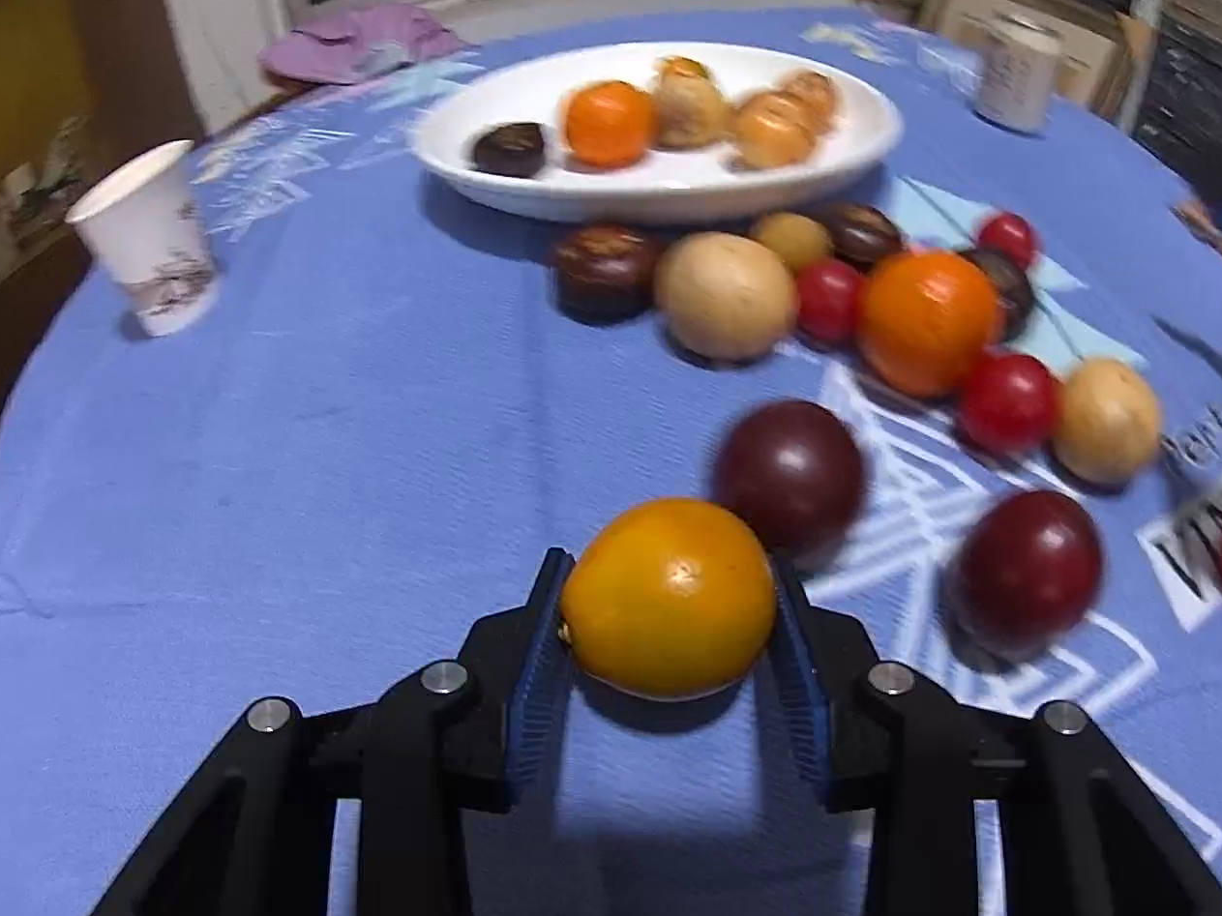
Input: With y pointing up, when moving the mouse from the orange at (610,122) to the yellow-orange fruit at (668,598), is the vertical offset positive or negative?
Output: negative
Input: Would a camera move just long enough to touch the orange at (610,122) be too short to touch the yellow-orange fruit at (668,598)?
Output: no
